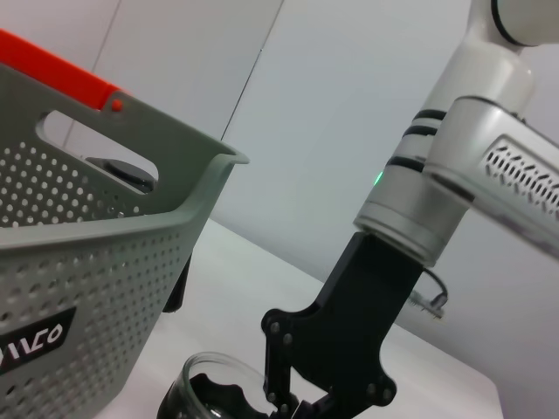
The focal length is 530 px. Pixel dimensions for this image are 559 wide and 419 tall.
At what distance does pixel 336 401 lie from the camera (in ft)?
1.11

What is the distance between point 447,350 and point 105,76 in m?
0.67

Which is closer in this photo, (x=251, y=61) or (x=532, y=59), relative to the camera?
(x=532, y=59)

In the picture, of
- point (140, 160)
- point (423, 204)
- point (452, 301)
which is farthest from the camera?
point (452, 301)

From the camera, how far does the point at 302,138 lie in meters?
0.93

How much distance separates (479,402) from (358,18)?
24.31 inches

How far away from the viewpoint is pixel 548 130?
2.713 feet

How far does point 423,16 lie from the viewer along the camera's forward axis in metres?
0.87

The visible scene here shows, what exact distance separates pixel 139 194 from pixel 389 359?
1.435 feet

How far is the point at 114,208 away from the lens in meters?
0.40

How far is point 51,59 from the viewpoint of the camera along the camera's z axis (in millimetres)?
415

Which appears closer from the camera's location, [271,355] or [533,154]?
[533,154]

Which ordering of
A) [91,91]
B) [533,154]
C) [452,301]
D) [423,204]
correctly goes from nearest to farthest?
[533,154]
[423,204]
[91,91]
[452,301]

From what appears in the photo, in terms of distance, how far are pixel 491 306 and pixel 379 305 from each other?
0.60m

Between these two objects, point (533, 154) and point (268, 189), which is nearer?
point (533, 154)

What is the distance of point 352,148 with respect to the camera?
0.91 meters

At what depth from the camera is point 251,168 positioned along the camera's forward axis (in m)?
0.96

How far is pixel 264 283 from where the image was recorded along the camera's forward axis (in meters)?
0.75

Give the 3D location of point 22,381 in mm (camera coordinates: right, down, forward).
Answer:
(-105, 71, 225)

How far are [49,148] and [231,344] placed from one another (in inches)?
9.86

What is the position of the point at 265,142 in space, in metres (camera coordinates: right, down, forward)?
(-0.014, -0.126, 0.953)

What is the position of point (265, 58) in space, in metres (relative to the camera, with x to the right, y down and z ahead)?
(-0.016, -0.274, 0.945)

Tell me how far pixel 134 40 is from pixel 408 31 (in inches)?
18.12
